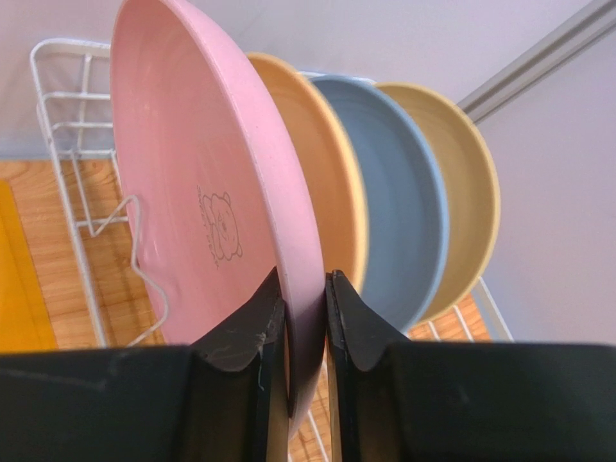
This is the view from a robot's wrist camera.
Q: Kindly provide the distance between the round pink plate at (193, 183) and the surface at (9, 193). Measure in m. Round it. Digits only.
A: 0.17
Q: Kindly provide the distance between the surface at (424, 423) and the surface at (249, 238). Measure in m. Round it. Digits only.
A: 0.14
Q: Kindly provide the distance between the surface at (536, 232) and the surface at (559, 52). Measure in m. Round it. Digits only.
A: 0.21
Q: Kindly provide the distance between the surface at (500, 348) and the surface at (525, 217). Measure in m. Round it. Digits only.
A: 0.54
